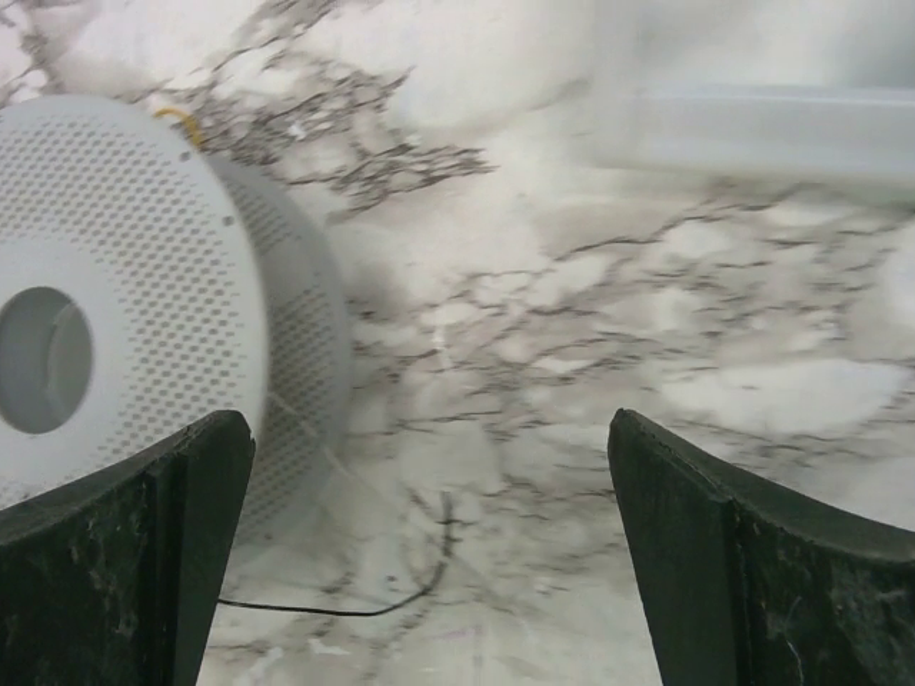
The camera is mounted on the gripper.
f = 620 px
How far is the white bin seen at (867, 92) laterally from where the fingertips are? Roughly 12.3 centimeters right.
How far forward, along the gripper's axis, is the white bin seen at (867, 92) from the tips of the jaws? Still 8.4 centimeters.
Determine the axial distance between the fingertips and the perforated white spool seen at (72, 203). Close to 10.3 centimeters.
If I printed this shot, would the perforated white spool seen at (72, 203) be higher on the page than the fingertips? Yes.
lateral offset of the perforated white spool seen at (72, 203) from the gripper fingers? Looks like 13.2 centimeters left.
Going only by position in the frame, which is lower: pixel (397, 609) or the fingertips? Pixel (397, 609) is lower in the frame.
